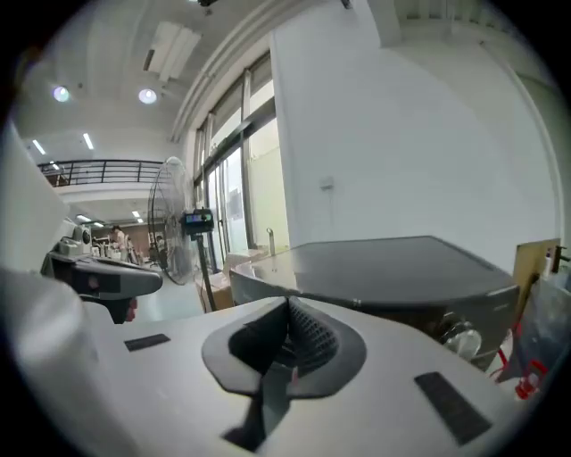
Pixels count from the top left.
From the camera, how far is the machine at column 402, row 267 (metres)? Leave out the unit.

0.21

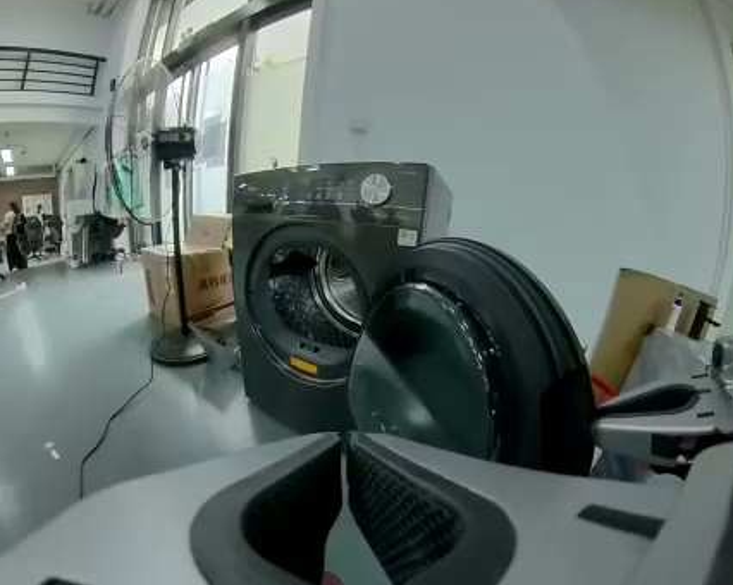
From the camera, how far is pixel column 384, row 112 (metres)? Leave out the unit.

1.21

